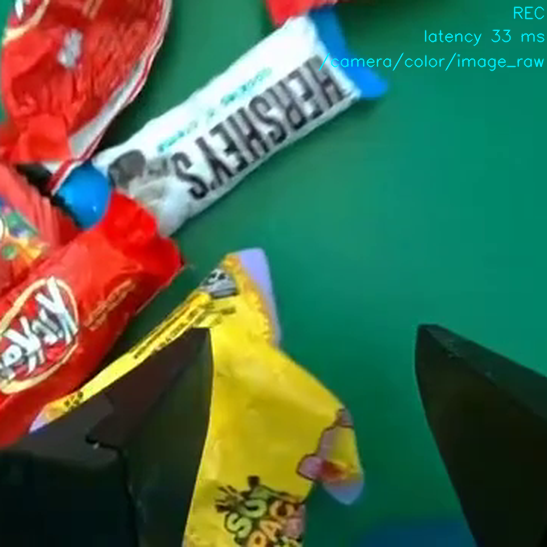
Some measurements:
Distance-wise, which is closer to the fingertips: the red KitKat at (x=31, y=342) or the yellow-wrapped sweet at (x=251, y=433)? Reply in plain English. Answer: Go with the yellow-wrapped sweet.
